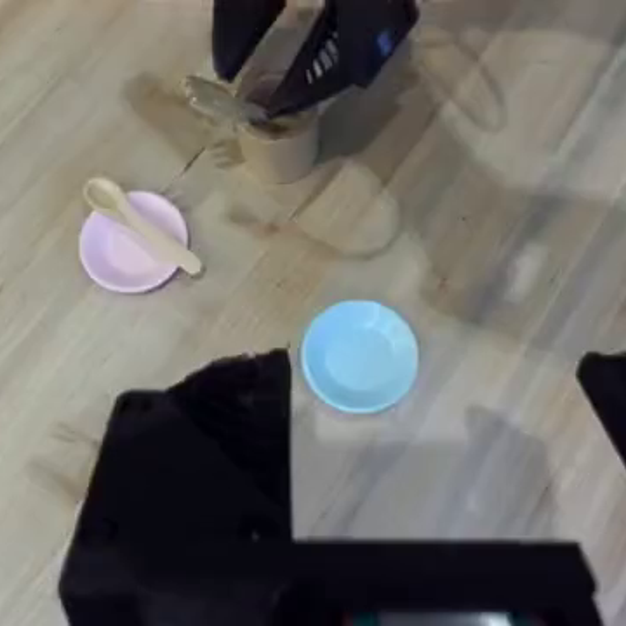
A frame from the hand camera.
To grasp the light-blue plate seen at (360, 341), the gripper must open about 7.9 cm.
The segment joining the light-blue plate seen at (360, 341) and the pale wooden utensil seen at (106, 197) has a length of 21.4 cm.
